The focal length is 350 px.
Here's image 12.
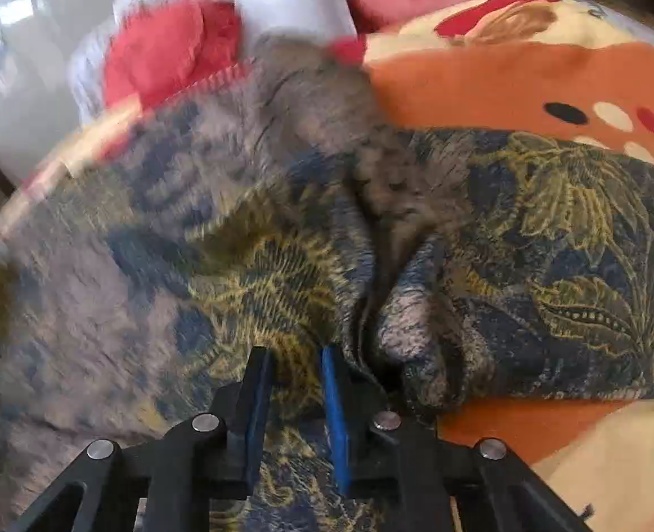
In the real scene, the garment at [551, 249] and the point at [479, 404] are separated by 0.073 meters, point to point.
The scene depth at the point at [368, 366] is 0.103 meters.
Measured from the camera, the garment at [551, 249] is 0.127 meters away.
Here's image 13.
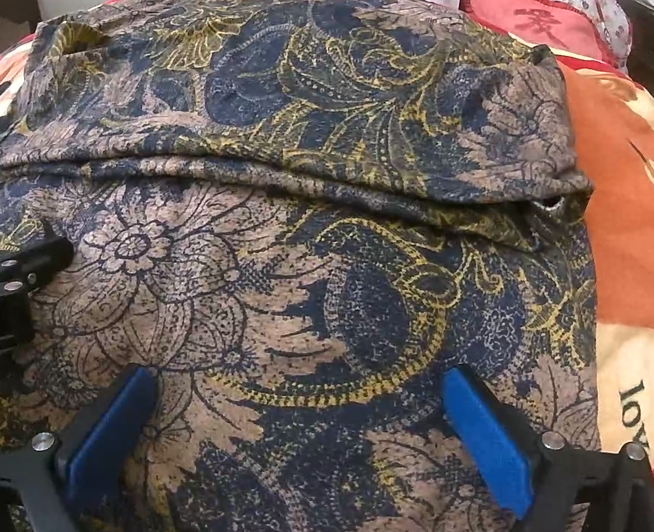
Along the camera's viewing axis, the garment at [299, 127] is 0.152 meters out.
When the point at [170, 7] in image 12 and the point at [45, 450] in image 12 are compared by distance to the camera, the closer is the point at [45, 450] in image 12.
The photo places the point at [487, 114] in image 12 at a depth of 0.167 meters.
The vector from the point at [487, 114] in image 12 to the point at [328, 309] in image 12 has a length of 0.144 meters.
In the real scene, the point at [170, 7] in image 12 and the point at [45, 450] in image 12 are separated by 0.753 meters, point to point.
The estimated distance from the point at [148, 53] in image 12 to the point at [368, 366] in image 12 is 0.727 meters.
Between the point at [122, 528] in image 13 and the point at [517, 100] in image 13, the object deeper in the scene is the point at [517, 100] in image 13.
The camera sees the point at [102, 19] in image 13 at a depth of 0.212 meters.
